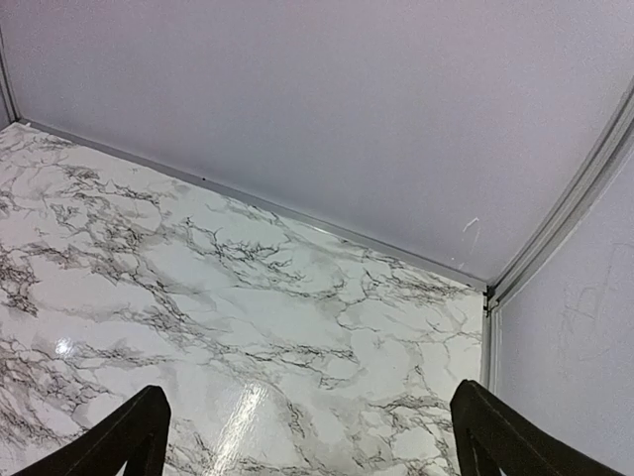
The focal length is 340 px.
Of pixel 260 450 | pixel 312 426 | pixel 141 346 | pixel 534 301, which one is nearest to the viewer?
pixel 260 450

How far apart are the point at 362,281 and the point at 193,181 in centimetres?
32.1

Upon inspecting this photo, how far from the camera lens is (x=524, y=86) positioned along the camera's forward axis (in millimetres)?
311

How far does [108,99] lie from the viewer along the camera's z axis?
522 mm

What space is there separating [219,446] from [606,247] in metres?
0.472

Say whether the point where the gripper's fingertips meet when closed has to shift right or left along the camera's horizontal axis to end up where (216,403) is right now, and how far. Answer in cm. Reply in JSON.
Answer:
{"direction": "left", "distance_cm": 9.8}

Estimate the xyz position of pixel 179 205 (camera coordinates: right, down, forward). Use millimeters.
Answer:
(-201, -46, 507)

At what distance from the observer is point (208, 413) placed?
1.016 ft

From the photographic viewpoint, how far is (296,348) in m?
0.380

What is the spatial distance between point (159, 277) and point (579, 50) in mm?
576

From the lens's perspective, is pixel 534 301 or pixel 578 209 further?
pixel 534 301

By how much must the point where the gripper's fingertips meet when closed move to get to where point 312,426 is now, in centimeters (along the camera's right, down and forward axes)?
(0.3, 14.7, 22.4)

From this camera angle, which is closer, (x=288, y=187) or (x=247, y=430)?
(x=247, y=430)

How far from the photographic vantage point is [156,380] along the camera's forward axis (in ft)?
1.054

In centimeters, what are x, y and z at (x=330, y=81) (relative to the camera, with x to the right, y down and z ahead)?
(2.7, -18.9, 39.4)

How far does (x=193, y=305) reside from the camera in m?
0.394

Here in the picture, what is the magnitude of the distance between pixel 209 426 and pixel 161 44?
505 mm

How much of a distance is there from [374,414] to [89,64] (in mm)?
706

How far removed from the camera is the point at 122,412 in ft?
0.240

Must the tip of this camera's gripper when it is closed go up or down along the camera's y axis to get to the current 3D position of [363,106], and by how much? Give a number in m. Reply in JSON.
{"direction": "up", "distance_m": 0.211}

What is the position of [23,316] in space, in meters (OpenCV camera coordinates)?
(-0.368, 0.105, 0.325)

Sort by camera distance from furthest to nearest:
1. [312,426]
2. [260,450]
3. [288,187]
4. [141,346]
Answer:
[288,187], [141,346], [312,426], [260,450]

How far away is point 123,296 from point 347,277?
0.976 ft

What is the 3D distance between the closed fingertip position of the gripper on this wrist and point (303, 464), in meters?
0.263

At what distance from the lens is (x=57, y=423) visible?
256 mm

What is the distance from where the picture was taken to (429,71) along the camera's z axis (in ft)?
1.128

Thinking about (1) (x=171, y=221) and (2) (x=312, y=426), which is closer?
(2) (x=312, y=426)
